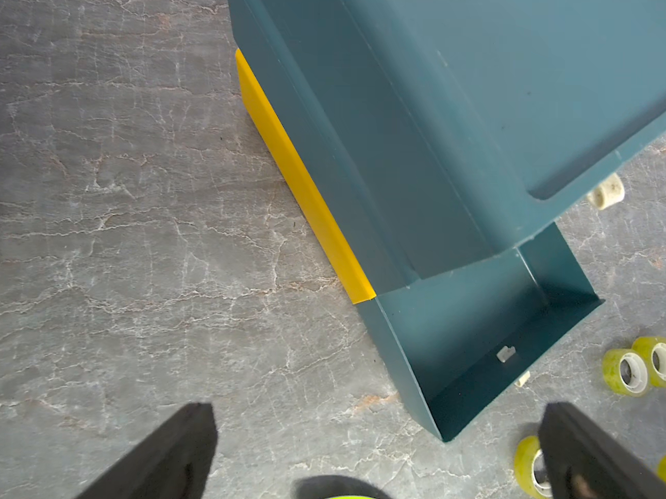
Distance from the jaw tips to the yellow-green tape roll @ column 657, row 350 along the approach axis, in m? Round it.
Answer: Still 0.22 m.
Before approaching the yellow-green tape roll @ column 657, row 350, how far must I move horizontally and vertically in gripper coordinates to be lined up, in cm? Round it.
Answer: Go 31 cm right and 20 cm down.
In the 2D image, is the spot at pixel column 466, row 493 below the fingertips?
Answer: Yes.
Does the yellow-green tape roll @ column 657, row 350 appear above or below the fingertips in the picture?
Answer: The yellow-green tape roll @ column 657, row 350 appears above the fingertips in the picture.
